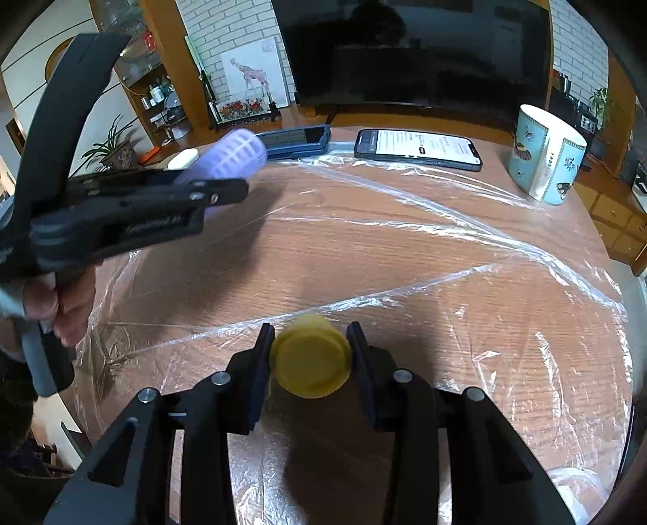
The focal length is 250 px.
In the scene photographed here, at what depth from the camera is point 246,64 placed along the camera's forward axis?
1.13m

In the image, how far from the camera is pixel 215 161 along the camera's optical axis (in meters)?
0.15

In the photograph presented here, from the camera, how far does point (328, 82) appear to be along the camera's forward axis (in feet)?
2.95

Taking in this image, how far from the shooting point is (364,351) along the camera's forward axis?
0.09 meters

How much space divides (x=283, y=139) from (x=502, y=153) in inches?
11.19

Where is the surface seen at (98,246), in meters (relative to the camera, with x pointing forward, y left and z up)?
(0.073, 0.086, 0.010)

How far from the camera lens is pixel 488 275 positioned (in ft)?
0.46

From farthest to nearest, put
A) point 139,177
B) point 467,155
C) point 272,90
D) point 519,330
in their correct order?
point 272,90
point 467,155
point 139,177
point 519,330

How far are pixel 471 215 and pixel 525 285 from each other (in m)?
0.07

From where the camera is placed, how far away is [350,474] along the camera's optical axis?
0.316ft

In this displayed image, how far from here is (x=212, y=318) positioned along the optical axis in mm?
169

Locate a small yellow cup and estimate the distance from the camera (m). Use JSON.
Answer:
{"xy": [310, 362], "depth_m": 0.097}

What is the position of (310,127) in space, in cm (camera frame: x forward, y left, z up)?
(28.5, 0.1, 18.9)

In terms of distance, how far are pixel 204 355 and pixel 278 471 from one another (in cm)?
9.1

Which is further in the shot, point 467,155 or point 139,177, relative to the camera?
point 467,155

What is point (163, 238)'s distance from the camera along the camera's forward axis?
0.312ft

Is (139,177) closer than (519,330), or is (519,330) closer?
(519,330)

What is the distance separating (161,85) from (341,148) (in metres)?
1.98
